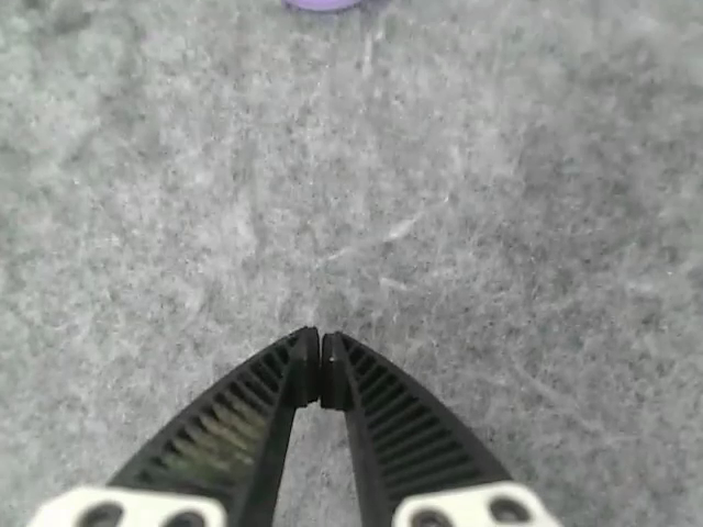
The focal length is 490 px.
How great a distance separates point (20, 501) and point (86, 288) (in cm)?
5.9

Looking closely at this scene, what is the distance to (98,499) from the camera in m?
0.068

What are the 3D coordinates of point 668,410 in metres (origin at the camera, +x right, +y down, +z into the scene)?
(0.083, 0.040, 0.135)

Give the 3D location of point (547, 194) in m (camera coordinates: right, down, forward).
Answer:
(0.052, -0.020, 0.140)

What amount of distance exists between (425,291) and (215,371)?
62 millimetres

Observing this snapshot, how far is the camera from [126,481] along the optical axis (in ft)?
0.249

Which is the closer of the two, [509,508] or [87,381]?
[509,508]

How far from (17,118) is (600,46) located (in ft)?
0.556

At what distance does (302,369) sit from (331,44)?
0.307 feet

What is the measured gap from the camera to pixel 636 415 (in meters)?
0.135

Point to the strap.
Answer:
[324, 3]

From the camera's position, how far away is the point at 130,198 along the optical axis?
0.140 m

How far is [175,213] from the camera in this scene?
14.0cm

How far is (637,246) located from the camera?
139mm

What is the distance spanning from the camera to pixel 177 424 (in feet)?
0.295

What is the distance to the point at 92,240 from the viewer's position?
0.139m

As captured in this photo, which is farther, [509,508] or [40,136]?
[40,136]

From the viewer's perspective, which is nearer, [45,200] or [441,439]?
[441,439]
